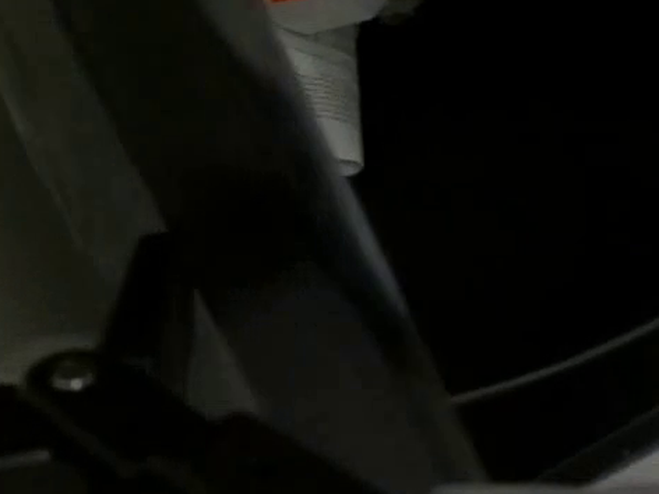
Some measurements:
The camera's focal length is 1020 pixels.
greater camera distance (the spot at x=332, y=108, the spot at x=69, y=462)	spot at x=332, y=108
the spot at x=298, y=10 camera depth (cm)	73.8
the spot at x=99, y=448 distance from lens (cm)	10.3
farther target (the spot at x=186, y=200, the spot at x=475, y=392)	spot at x=475, y=392
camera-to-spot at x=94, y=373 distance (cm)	11.3
